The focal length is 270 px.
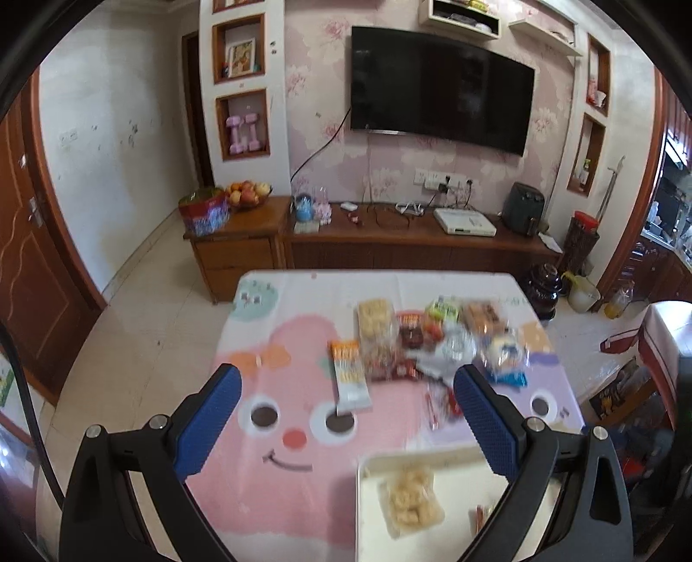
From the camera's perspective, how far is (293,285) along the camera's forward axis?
0.559m

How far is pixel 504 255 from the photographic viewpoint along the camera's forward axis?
1.328 meters

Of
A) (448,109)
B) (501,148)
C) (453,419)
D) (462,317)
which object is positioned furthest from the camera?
(501,148)

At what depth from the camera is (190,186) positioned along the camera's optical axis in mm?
2501

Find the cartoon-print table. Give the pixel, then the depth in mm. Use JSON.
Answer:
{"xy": [268, 337], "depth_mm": 459}

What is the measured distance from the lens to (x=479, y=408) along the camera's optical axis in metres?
0.083

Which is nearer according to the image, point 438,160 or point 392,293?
point 392,293

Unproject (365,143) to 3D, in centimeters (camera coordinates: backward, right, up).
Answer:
(-131.7, 11.6, 83.3)

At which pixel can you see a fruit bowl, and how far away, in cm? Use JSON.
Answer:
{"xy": [252, 197], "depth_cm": 119.8}

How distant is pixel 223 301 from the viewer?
1410 millimetres

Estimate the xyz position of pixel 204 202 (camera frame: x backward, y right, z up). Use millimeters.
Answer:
(-1001, -612, 396)

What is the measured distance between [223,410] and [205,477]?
0.314 m

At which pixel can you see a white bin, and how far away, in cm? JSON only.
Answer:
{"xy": [366, 510], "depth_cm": 24.8}

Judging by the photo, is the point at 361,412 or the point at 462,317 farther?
the point at 462,317

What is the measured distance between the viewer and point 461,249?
1314 millimetres

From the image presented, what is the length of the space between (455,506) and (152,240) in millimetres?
2679

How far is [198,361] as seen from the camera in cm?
113.4

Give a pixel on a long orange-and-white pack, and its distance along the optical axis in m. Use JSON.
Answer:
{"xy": [348, 376], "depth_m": 0.387}

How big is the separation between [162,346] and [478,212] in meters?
2.036

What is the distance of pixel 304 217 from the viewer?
4.466 ft

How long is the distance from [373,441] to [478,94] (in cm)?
161.6

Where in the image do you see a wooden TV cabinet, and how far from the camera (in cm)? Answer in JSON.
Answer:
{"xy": [389, 242], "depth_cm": 129.6}
